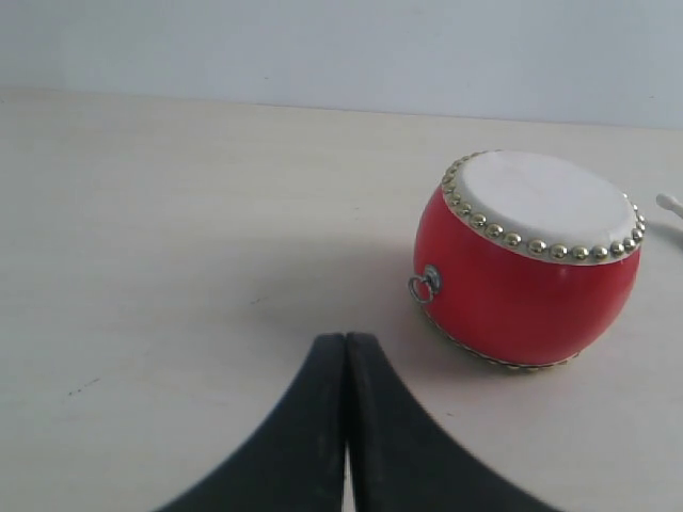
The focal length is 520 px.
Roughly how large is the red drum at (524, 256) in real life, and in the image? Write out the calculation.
True size ~ 14.3 cm
Edge pixels: (479, 354), (568, 162)
Apparent size = sqrt((568 - 479)**2 + (354 - 162)**2) = 212 px
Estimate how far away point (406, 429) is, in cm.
7.8
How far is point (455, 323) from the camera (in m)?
0.333
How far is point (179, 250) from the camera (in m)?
0.412
